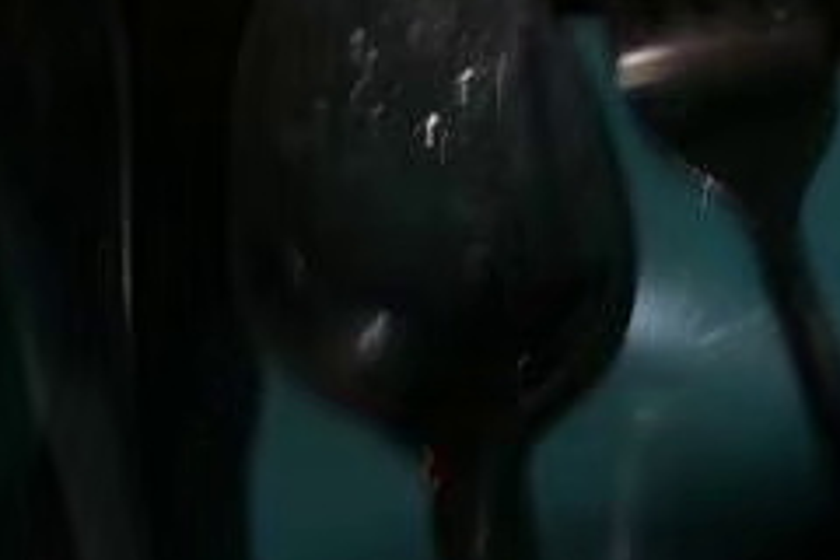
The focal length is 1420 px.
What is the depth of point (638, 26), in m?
0.154
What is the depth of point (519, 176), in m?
0.139
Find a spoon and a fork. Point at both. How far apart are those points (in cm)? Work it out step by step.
Spoon: pixel (428, 187), depth ≈ 13.8 cm
Fork: pixel (736, 78), depth ≈ 15.0 cm
Gap in the image plane ≈ 3.4 cm
Depth gap = 15.0 - 13.8 = 1.2 cm
Straight-line distance = √(gap in the image plane² + depth gap²) = √(3.4² + 1.2²) = 3.6 cm
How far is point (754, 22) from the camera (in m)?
0.153
